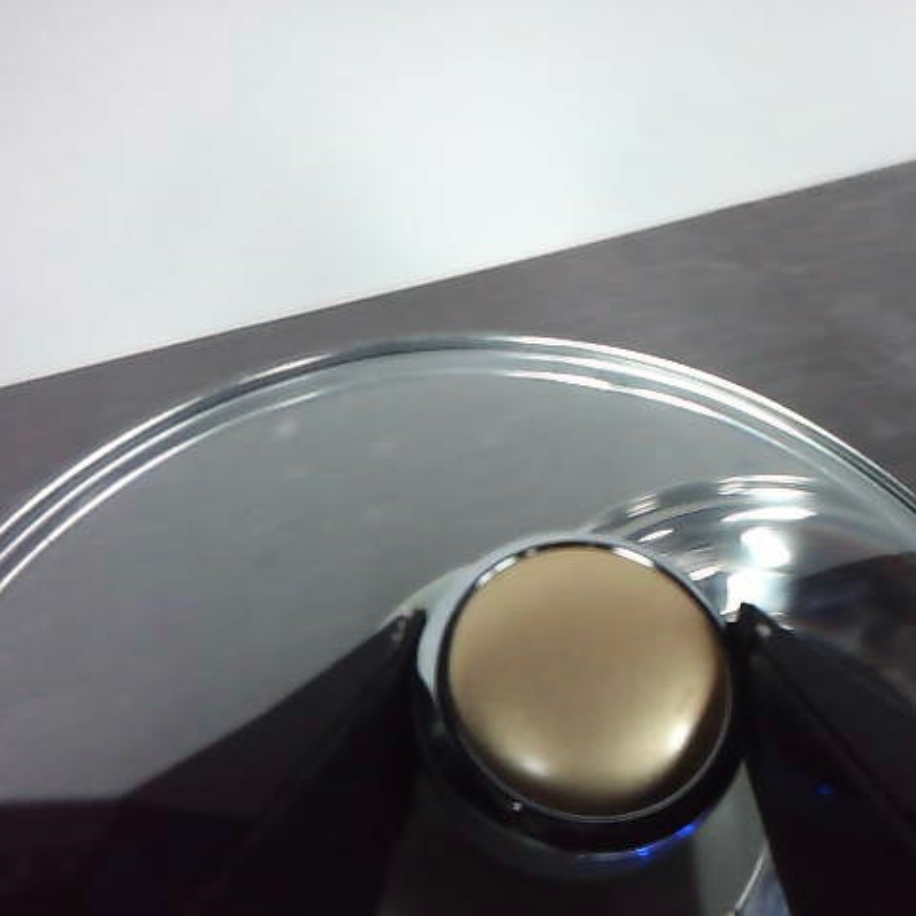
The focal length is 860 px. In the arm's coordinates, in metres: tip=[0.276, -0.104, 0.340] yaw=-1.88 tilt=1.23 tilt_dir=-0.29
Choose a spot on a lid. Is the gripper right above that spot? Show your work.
Lid: pixel (228, 514)
Going straight down, the gripper lands at: (578, 634)
Error right in the image ~ -0.098 m
Error up in the image ~ 0.085 m
Image right, in the arm's axes = (cos(yaw), sin(yaw)) = (cos(-1.88), sin(-1.88)) = (-0.304, -0.953)
Image up, in the arm's axes = (-sin(yaw), cos(yaw)) = (0.953, -0.304)
Move = error right * image right + error up * image up = -0.098 * (-0.304, -0.953) + 0.085 * (0.953, -0.304) = (0.111, 0.068) m
Target = tip + move = (0.276, -0.104) + (0.111, 0.068) = (0.387, -0.036) m
Distance to move = sqrt(0.111**2 + 0.068**2) = 0.130 m
Lined up (within 0.02 m)? 0.130 >= 0.02, so no
